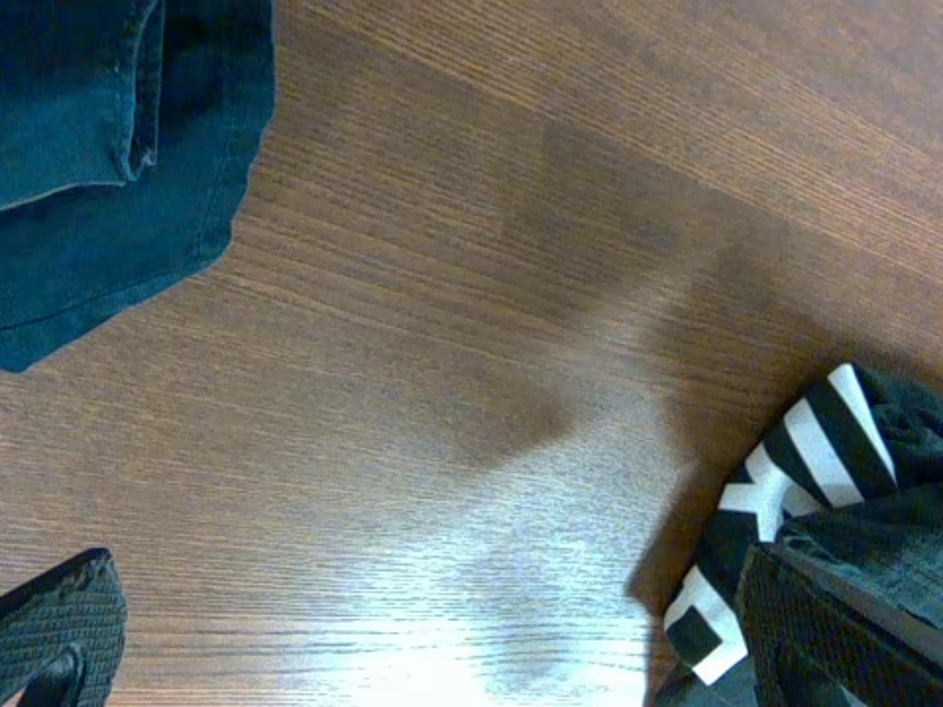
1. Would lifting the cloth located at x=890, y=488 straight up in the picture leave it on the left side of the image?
no
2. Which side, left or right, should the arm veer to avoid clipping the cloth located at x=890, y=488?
left
